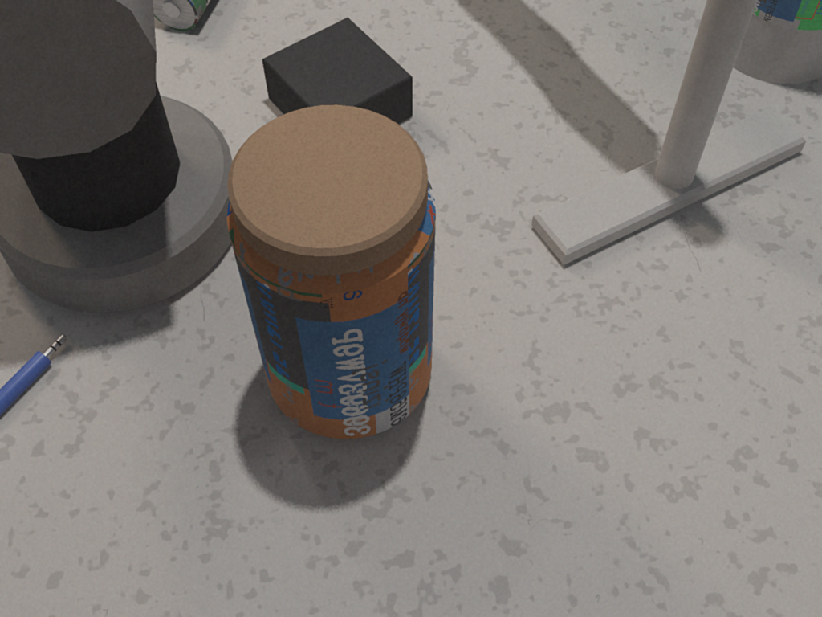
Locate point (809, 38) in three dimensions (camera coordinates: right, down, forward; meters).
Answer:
(0.224, -0.152, 0.542)

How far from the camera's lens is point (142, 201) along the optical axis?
18.26 inches

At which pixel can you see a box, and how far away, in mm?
[339,74], 532 mm

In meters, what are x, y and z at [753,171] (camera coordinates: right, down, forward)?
(0.187, -0.075, 0.527)

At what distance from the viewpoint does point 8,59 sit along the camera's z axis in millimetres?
358

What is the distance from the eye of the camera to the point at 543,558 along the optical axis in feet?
1.350

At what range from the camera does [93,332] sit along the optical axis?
0.476 metres

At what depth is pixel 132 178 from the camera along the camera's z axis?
17.69 inches

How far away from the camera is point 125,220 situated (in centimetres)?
46.5

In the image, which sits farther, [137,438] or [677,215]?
[677,215]

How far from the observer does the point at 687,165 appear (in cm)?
49.5

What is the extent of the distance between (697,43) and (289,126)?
200 mm

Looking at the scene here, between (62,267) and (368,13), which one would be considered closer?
(62,267)

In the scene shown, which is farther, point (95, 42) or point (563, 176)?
point (563, 176)

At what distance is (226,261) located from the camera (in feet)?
1.641

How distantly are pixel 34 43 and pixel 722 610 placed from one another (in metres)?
0.350

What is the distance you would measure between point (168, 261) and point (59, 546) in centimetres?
13.8

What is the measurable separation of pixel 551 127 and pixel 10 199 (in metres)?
0.292
